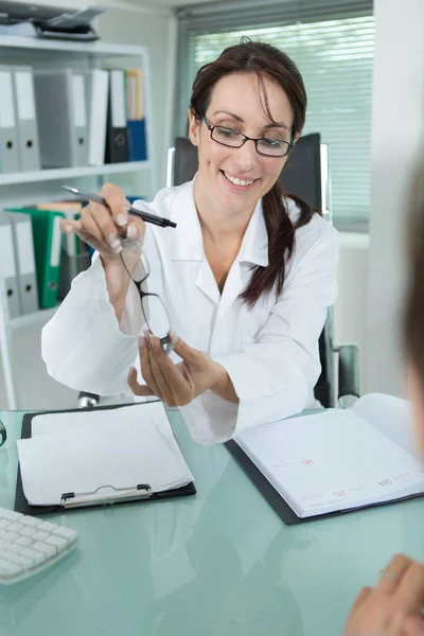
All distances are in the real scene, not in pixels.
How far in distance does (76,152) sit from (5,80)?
385 millimetres

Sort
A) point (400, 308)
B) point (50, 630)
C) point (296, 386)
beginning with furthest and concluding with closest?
point (296, 386) > point (50, 630) > point (400, 308)

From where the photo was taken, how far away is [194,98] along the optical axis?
147 cm

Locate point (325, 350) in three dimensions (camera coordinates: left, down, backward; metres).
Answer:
(-0.29, 0.08, -1.78)

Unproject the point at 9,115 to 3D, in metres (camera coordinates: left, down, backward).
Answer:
(0.66, -0.66, -2.28)

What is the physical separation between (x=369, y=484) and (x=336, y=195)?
2.05 m

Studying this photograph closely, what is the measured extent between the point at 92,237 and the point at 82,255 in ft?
5.23

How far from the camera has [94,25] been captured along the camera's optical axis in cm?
281

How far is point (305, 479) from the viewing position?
102 centimetres

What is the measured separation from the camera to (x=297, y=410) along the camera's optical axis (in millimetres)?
1204

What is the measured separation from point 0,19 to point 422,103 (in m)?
1.35

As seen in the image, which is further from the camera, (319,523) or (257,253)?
(257,253)

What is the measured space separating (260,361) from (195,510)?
0.98 feet

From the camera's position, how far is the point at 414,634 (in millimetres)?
594

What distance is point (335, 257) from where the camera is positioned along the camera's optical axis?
154 cm

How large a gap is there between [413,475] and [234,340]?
1.81 ft

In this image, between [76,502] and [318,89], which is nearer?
[76,502]

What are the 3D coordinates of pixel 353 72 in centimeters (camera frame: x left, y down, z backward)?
(-55, -96, -274)

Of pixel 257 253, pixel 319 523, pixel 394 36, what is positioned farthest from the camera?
pixel 394 36

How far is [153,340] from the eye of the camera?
93 cm

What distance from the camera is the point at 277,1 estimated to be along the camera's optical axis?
9.37ft

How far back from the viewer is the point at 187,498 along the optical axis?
3.30ft
